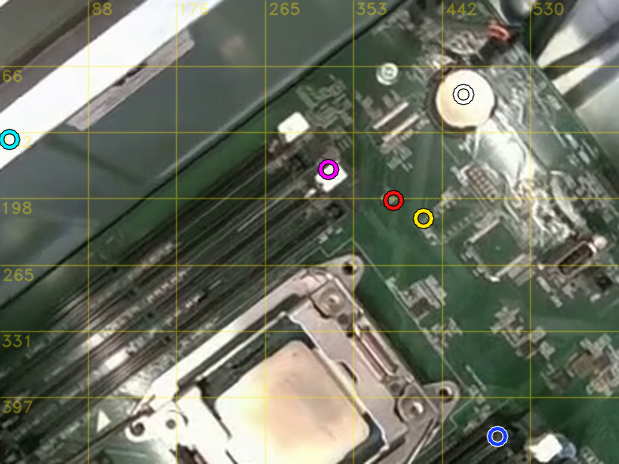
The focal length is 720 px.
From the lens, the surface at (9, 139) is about 10 cm away.
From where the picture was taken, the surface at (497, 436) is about 25 cm away.
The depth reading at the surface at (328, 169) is 24 cm.
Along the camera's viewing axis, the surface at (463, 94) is 25 cm out.
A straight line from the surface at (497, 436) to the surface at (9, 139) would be 20 cm long.
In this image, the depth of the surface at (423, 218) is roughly 25 cm.
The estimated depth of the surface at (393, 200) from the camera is 25 cm.
